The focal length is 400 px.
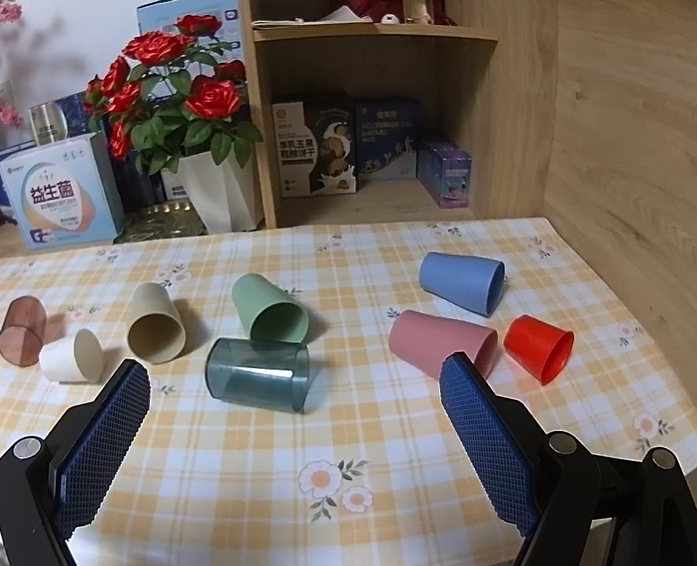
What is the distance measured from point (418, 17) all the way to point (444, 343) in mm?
585

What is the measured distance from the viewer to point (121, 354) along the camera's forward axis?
45.3cm

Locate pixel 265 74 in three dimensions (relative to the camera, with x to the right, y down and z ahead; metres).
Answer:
(-0.137, -0.364, 0.624)

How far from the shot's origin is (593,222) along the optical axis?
23.12 inches

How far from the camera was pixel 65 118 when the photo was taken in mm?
699

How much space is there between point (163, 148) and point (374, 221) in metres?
0.429

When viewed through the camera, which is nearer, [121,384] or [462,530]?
[121,384]

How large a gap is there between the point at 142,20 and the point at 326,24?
1.707 feet

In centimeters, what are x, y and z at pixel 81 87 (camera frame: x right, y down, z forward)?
(-70.8, -52.9, 81.3)

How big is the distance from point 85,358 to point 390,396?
0.351 m

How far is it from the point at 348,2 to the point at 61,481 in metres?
0.873

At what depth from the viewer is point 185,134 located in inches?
22.35

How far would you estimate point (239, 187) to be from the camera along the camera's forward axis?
0.689 meters

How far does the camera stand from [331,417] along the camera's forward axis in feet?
1.280

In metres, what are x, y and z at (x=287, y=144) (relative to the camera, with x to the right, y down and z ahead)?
(-0.128, -0.304, 0.836)

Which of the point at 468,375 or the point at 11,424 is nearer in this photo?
the point at 468,375

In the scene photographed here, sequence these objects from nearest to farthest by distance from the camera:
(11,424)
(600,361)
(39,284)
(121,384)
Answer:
(121,384) < (11,424) < (600,361) < (39,284)

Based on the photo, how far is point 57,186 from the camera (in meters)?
0.682

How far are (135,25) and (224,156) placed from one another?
58.4 cm

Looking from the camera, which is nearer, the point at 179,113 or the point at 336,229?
the point at 179,113

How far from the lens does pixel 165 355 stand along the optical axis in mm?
452

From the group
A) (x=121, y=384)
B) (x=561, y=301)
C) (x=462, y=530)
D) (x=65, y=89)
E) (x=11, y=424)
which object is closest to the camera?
(x=121, y=384)

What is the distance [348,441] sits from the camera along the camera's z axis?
36.7cm
